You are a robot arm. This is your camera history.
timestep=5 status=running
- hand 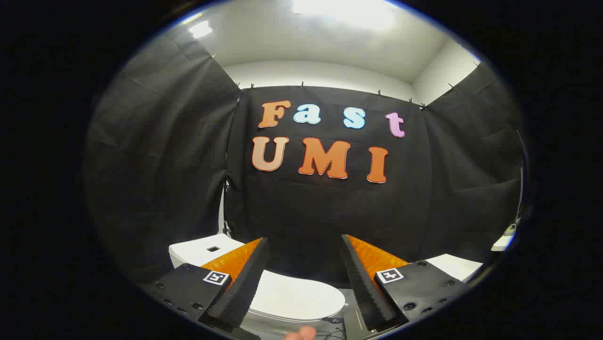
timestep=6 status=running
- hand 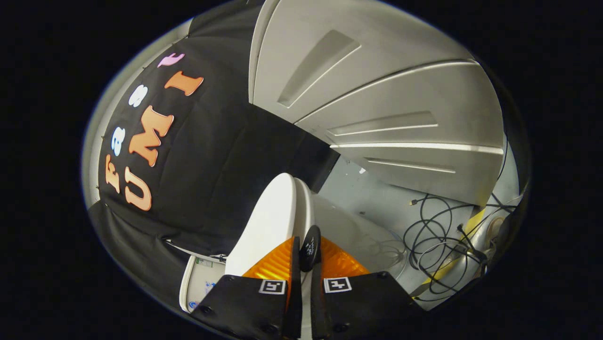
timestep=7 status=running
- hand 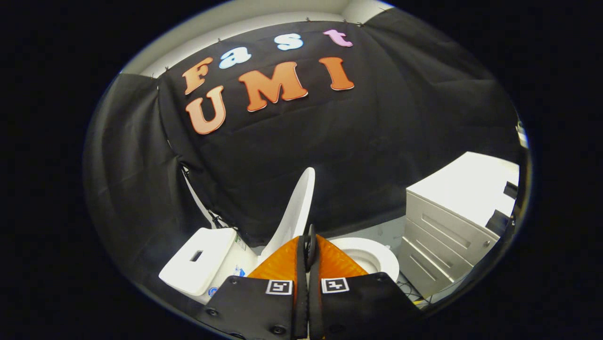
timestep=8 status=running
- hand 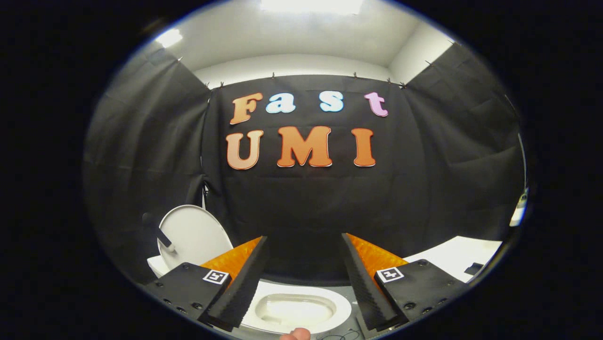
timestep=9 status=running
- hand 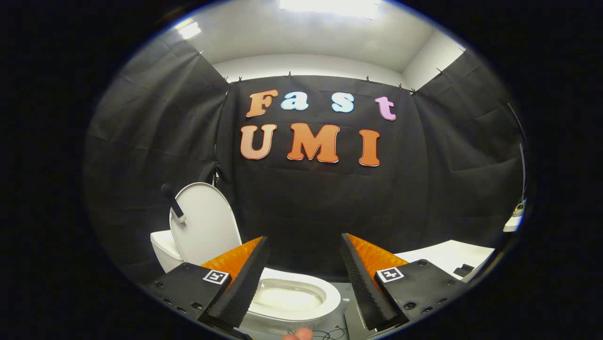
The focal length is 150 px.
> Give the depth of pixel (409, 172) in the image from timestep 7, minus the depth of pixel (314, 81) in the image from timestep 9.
-21.6 centimeters
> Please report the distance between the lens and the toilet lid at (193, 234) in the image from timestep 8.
38.1 centimeters
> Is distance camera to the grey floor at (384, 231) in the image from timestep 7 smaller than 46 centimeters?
nope
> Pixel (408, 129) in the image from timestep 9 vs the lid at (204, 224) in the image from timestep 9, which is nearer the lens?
the lid at (204, 224) in the image from timestep 9
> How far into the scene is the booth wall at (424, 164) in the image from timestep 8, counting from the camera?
96.9 centimeters
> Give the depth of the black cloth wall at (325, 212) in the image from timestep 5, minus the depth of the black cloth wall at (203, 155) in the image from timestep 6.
36.9 centimeters
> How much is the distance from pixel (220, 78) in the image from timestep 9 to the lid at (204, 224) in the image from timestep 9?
171.9 centimeters
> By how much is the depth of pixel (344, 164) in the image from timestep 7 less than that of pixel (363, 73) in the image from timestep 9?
51.5 centimeters
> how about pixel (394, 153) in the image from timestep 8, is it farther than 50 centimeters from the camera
yep
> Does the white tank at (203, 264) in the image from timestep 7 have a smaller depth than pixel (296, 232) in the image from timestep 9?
yep
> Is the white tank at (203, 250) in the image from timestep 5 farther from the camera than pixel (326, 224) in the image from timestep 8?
nope
